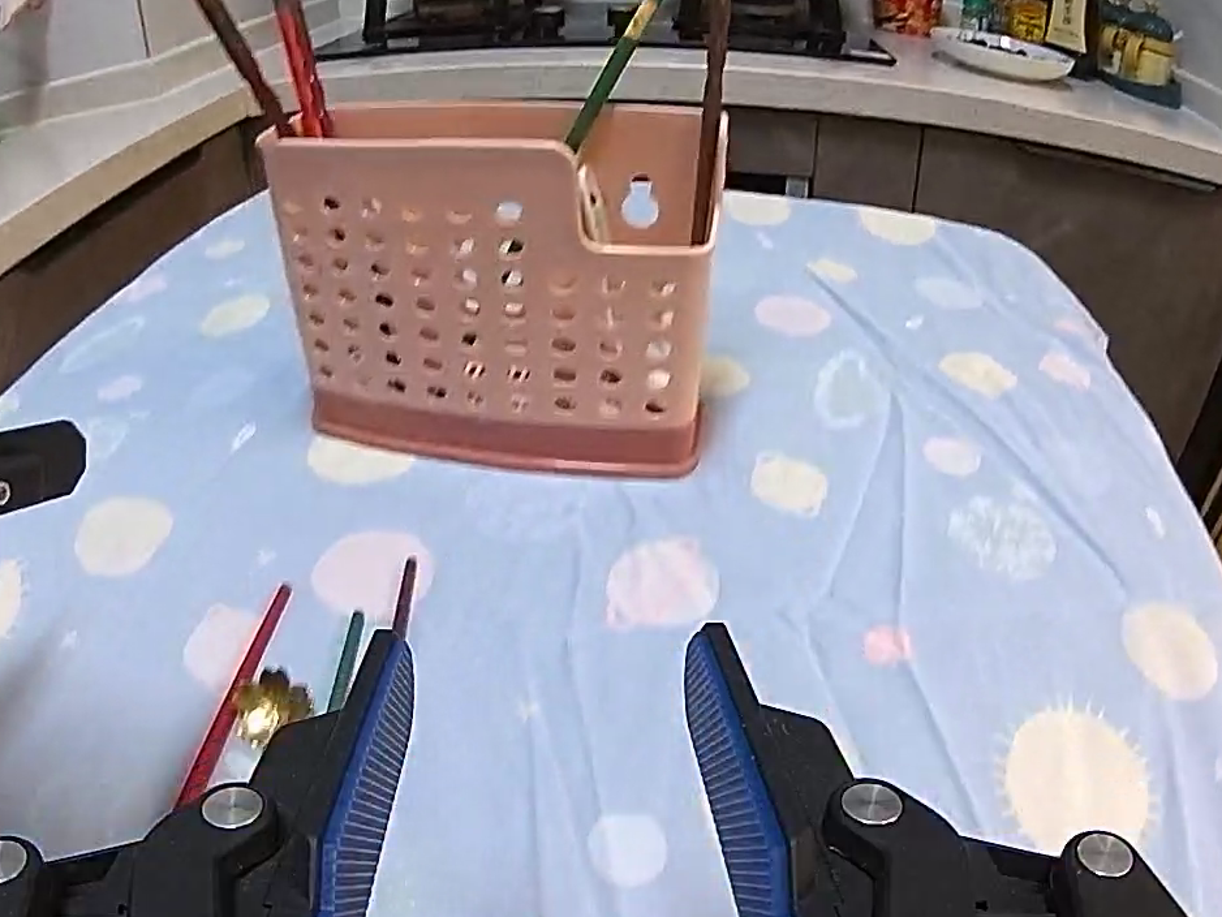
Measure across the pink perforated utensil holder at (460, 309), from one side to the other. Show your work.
True size ~ 15.9 cm
Edge pixels: (483, 462), (489, 103)
Size in pixels = sqrt((489 - 483)**2 + (462 - 103)**2) = 359 px
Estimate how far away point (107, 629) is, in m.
0.284
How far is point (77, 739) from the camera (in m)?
0.243
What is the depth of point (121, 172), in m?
0.686
